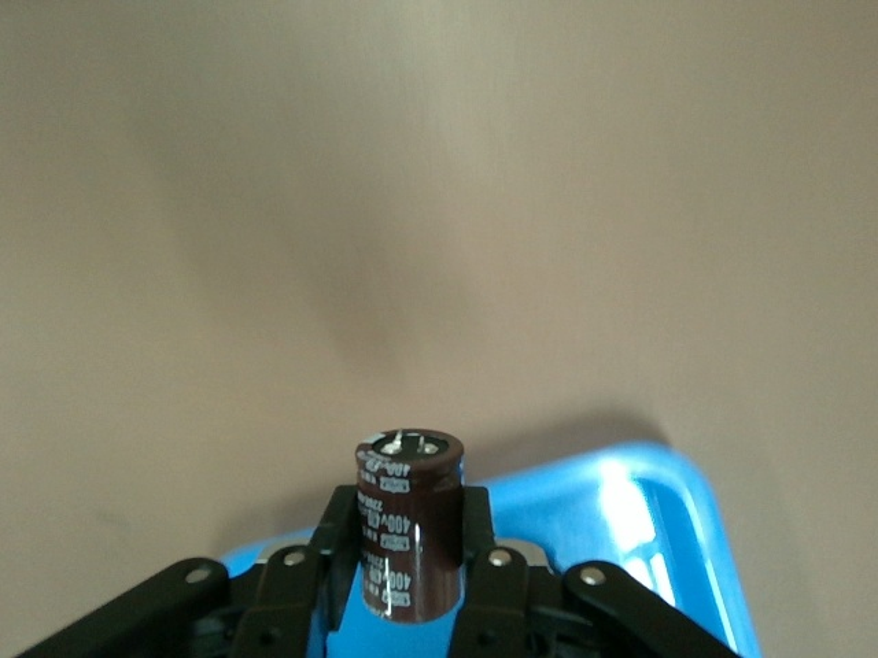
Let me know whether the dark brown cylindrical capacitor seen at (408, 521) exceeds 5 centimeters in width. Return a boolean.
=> False
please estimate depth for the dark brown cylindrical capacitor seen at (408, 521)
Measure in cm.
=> ~13.5 centimeters
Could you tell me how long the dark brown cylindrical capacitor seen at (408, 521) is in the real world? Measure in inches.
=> ~2.0 inches
